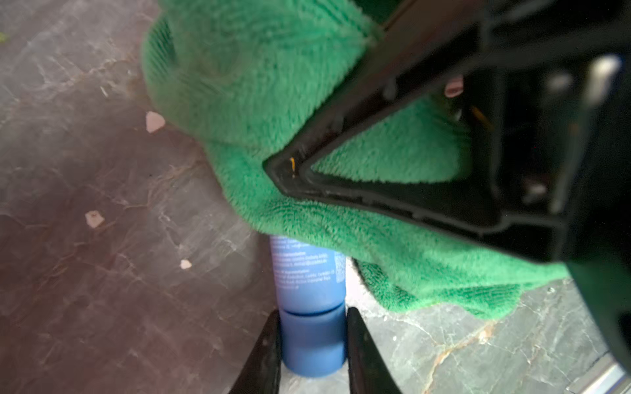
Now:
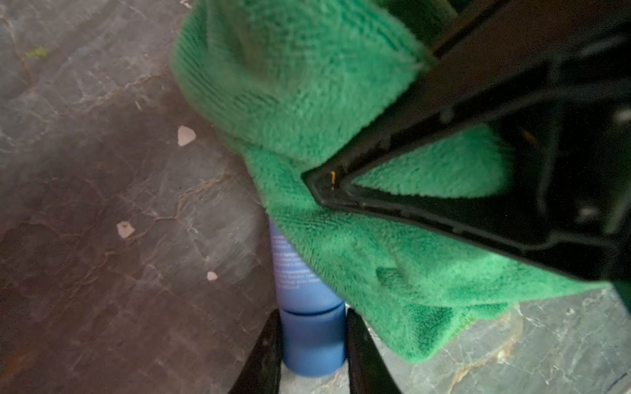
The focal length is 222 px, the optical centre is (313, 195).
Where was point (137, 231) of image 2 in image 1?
[107, 220]
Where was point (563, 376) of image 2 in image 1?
[545, 355]
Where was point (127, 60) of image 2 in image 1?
[90, 44]
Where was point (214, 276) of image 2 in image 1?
[188, 264]
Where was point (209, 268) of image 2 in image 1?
[182, 256]
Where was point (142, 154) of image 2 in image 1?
[110, 142]
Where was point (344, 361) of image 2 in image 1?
on the gripper
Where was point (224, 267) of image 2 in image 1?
[198, 255]
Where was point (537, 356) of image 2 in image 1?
[519, 335]
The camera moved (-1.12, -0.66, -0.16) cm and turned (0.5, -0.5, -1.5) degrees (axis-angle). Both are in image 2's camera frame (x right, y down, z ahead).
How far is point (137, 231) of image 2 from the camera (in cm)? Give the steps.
Same point in image 1: (107, 220)
Lens distortion: small
Without the rotation = (107, 220) rotated by (-0.5, 0.5, 1.5) degrees = (110, 216)
Shift in x = 110 - 137 = -27 px
Pixels from centre = 110 - 313 = -203 px
Depth = (focal length · move right - pixels from centre · move ahead) / shift = (222 · (-1.12) - (-203) · (-0.16)) / (-27) = (-248.64 - 32.48) / (-27) = -281.12 / (-27) = 10.4 cm
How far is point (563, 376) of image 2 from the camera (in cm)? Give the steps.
Same point in image 1: (545, 355)
Lens distortion: small, but non-square pixels can throw off triangulation
Estimated depth ≈ 12.5 cm
